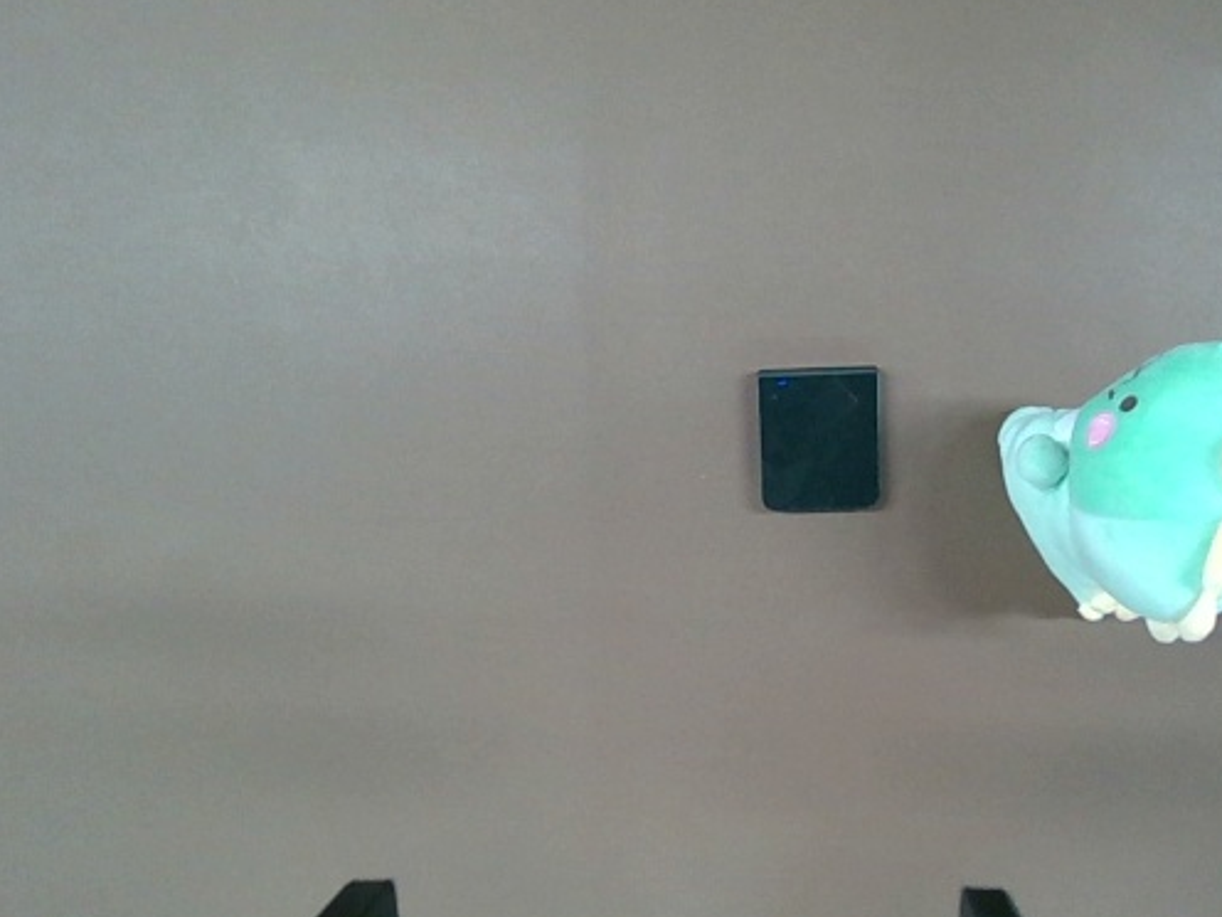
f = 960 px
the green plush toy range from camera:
40 cm
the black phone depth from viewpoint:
57 cm
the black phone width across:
7 cm
